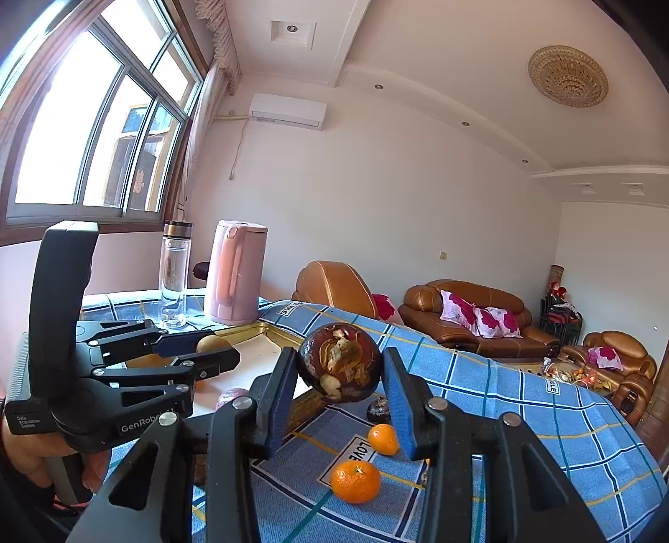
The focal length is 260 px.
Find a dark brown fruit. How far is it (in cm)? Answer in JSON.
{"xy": [340, 359], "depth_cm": 10.6}
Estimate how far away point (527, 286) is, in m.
3.208
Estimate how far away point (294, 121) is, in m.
2.219
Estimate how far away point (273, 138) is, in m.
2.301
